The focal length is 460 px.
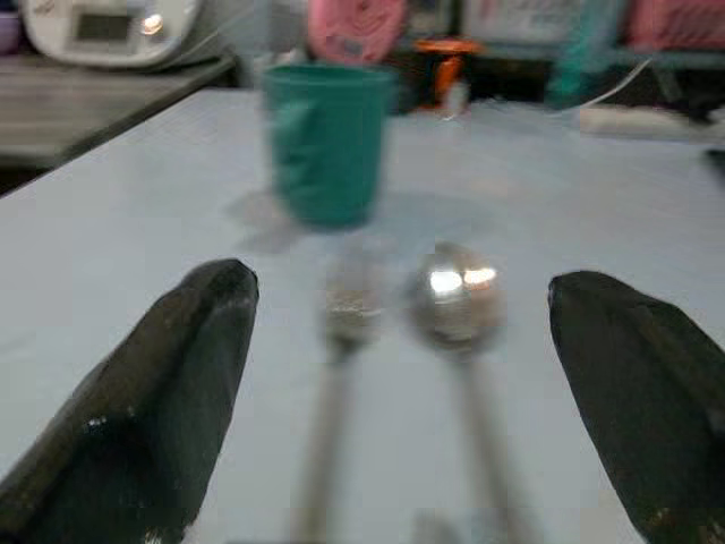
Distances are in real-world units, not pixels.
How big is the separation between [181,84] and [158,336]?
29.72 inches

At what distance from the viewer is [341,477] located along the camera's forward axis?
151 millimetres

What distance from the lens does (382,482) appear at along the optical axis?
150mm

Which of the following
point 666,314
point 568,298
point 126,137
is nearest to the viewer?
point 666,314

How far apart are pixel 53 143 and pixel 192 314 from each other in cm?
47.8

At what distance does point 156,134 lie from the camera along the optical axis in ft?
1.604

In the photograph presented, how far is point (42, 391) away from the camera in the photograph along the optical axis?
0.586 ft

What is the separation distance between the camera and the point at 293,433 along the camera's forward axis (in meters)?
0.165

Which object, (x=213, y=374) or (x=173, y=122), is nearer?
(x=213, y=374)

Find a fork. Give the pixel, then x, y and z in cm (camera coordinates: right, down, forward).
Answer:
(344, 312), at (-1.0, 2.4, 22.3)

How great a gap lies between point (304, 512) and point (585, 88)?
640 mm

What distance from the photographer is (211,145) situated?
0.456m

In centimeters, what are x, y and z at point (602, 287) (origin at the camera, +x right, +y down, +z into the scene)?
(4.4, 0.4, 8.5)

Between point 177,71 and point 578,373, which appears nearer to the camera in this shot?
point 578,373

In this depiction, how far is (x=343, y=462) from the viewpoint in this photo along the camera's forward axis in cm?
15.5

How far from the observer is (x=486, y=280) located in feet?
0.738

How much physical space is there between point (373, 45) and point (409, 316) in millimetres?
515

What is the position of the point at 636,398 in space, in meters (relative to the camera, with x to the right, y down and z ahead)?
(0.041, 0.021, 0.070)

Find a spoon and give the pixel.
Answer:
(454, 296)
